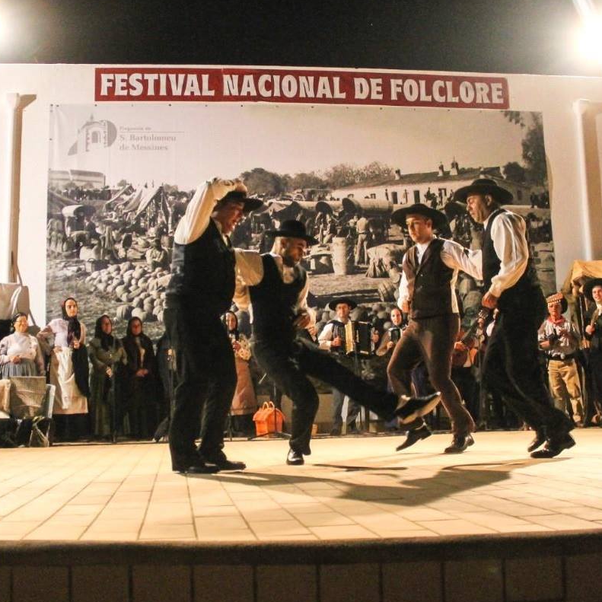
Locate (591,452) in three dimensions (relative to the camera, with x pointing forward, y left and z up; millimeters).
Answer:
(5168, -2078, -1083)

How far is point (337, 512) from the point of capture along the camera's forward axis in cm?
264

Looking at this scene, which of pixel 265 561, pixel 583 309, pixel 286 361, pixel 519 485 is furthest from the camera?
pixel 583 309

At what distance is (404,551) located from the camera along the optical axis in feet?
6.57

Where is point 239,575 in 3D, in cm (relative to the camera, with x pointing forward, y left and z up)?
(200, 17, -76)

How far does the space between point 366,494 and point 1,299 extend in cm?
826

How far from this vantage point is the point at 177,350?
163 inches

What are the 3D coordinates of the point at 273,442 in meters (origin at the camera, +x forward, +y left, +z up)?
(8.56, 0.32, -1.68)

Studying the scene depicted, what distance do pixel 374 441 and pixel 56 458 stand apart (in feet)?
10.8

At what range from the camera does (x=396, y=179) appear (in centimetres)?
1129

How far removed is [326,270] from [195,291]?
6.83m

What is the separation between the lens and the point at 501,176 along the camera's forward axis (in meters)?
11.6

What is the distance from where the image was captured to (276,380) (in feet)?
15.4

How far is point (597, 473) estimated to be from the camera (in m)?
3.74

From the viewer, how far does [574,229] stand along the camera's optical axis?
38.4 ft

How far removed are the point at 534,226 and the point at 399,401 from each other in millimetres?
8081

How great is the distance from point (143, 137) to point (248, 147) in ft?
5.25

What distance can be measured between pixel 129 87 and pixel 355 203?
394 cm

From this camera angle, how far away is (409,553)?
200cm

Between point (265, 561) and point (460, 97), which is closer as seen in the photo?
point (265, 561)

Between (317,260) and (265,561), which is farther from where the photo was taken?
(317,260)

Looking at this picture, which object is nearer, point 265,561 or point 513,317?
point 265,561

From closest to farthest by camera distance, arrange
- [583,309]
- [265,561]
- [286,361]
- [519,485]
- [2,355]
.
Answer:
1. [265,561]
2. [519,485]
3. [286,361]
4. [2,355]
5. [583,309]
